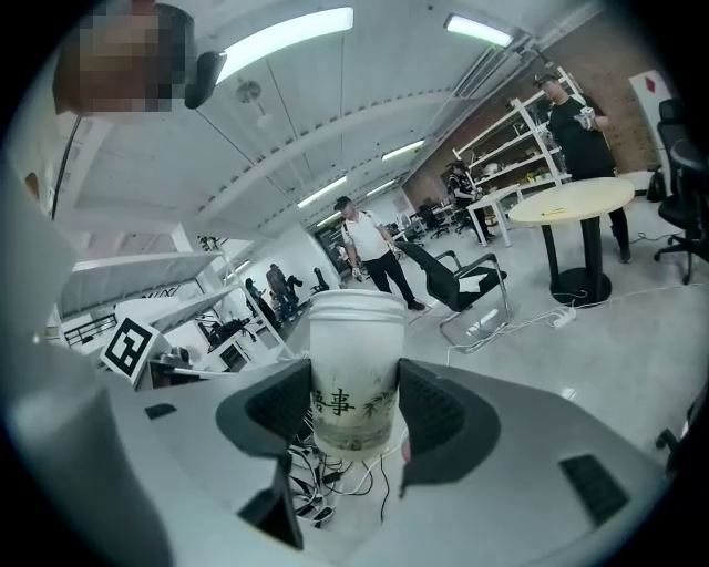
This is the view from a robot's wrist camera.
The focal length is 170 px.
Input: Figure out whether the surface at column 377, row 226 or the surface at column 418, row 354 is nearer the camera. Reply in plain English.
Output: The surface at column 418, row 354 is closest.
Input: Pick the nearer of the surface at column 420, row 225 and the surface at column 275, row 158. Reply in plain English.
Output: The surface at column 275, row 158, by the look of it.
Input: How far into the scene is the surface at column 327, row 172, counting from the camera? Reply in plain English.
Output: 3.29 meters.
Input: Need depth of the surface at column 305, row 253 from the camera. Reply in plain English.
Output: About 5.08 meters.
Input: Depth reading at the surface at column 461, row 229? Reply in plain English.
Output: That's 4.12 meters.
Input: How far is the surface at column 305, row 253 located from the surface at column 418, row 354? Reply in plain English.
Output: About 4.54 meters apart.
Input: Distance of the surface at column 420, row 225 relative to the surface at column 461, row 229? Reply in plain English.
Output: Best guess: 1.51 meters.
